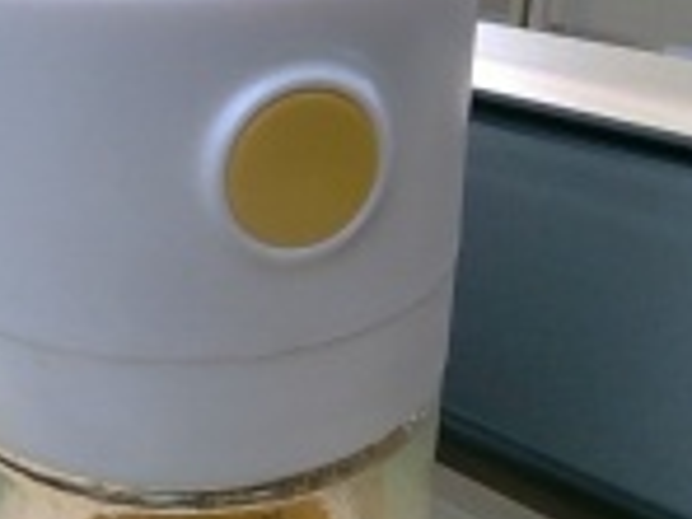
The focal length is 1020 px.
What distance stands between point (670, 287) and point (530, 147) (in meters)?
0.102

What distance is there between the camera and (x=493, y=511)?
0.750ft

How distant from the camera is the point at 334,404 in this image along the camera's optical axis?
0.100m

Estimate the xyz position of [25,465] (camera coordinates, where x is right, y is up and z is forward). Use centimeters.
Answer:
(-3.3, -2.1, 10.0)

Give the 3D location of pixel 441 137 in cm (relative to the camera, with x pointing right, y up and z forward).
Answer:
(0.8, 1.1, 9.6)

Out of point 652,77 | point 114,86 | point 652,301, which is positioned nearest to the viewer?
point 114,86

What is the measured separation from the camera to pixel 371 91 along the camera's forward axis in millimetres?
86

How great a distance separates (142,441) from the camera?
95 millimetres

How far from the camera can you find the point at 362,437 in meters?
0.105

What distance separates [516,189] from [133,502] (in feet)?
0.932

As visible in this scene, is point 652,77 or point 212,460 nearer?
point 212,460

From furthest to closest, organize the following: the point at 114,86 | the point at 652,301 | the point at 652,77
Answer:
the point at 652,77 > the point at 652,301 > the point at 114,86

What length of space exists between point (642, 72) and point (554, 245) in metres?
0.231

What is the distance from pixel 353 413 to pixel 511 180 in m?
0.282

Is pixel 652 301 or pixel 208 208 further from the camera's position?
pixel 652 301

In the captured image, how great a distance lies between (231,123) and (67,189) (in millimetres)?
15

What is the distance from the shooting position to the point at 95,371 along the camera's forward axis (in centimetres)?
9.2

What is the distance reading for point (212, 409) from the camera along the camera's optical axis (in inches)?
3.72

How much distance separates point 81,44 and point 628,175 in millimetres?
329

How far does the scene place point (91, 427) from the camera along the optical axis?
0.313ft

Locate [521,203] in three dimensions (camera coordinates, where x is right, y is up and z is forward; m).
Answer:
(0.058, 0.019, 0.358)

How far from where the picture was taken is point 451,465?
0.797ft

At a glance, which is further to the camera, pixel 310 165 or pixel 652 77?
pixel 652 77
